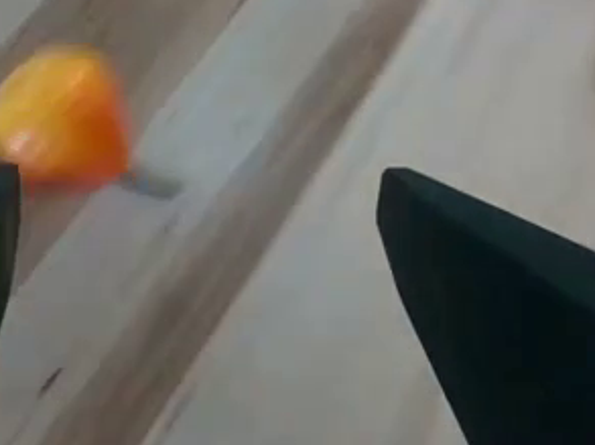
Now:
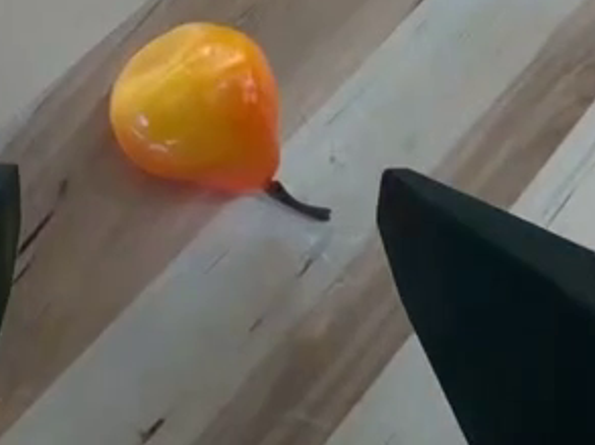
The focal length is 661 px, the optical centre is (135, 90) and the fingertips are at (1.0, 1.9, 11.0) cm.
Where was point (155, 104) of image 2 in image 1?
[23, 121]
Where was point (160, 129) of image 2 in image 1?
[28, 142]
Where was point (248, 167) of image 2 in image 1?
[104, 162]
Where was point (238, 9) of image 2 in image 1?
[92, 27]
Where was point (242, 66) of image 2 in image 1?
[89, 83]
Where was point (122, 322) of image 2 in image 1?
[21, 295]
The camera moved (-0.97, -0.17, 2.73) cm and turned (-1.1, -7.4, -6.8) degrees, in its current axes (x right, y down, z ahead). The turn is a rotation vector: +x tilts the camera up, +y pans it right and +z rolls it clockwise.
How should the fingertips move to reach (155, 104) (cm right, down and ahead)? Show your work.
Match in image 1: (23, 121)
Lens distortion: small
Without the rotation = (23, 121) rotated by (1.1, 7.4, 6.8) degrees = (107, 100)
Disparity in x = 107 - 155 = -48 px
Pixels from centre = 107 - 135 = -28 px
Depth = (focal length × move right - pixels from centre × move ahead) / disparity = (661 × (-0.97) - (-28) × 2.73) / (-48) = (-641.17 - (-76.44)) / (-48) = -564.73 / (-48) = 11.8 cm
Right of the camera = (x - centre x) × depth / focal length = (155 - 135) × 11.8 / 661 = 0.4 cm
Down from the camera = (y - centre y) × depth / focal length = (104 - 90) × 11.8 / 661 = 0.2 cm
Offset = (right, down, depth) - fingertips = (0.4, 0.2, 11.8) - (1.0, 1.9, 11.0) = (-0.6, -1.7, 0.8) cm
Between the fingers? maybe
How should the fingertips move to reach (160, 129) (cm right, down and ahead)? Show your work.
Match in image 1: (28, 142)
Lens distortion: small
Without the rotation = (28, 142) rotated by (1.1, 7.4, 6.8) degrees = (110, 121)
Disparity in x = 110 - 160 = -50 px
Pixels from centre = 110 - 135 = -25 px
Depth = (focal length × move right - pixels from centre × move ahead) / disparity = (661 × (-0.97) - (-25) × 2.73) / (-50) = (-641.17 - (-68.25)) / (-50) = -572.92 / (-50) = 11.5 cm
Right of the camera = (x - centre x) × depth / focal length = (160 - 135) × 11.5 / 661 = 0.4 cm
Down from the camera = (y - centre y) × depth / focal length = (129 - 90) × 11.5 / 661 = 0.7 cm
Offset = (right, down, depth) - fingertips = (0.4, 0.7, 11.5) - (1.0, 1.9, 11.0) = (-0.6, -1.2, 0.5) cm
Between the fingers? maybe
